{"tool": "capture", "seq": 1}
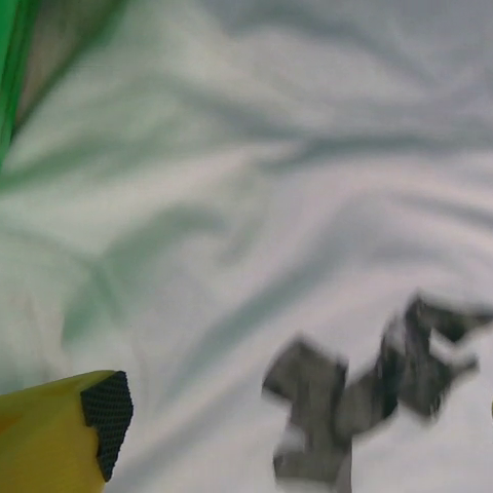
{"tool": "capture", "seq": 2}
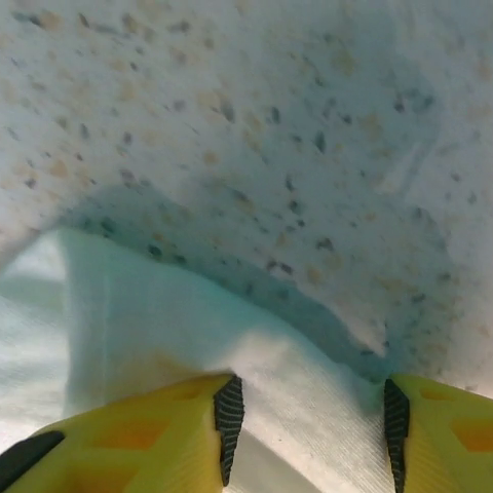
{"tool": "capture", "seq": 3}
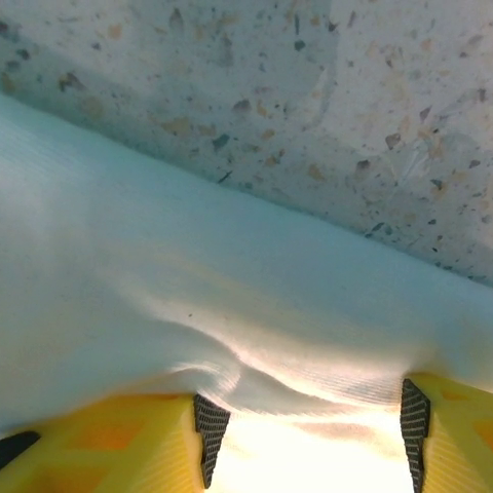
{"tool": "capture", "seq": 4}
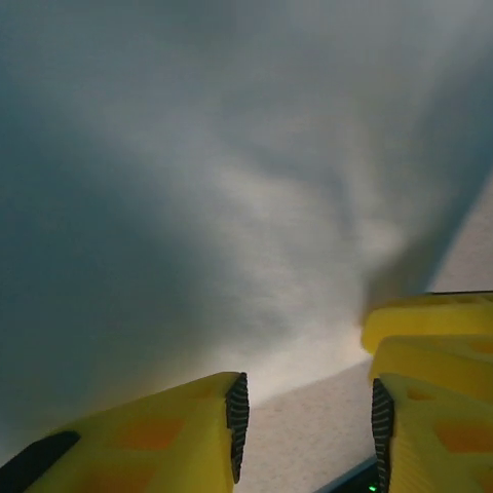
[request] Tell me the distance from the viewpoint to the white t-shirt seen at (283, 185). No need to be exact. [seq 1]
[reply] 192 millimetres
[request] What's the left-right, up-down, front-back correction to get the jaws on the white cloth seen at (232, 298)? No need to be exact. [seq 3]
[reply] 15 millimetres left, 27 millimetres up, 1 millimetre back
